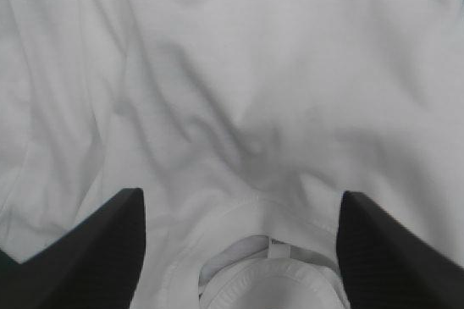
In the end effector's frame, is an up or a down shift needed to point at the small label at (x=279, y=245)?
Down
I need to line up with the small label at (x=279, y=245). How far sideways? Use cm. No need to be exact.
Right: 2 centimeters
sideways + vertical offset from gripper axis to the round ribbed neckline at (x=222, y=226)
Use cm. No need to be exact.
Left: 1 centimeter and down: 7 centimeters
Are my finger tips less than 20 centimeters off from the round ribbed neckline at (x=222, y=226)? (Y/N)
Y
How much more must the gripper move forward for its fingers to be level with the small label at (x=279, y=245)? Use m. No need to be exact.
0.08 meters
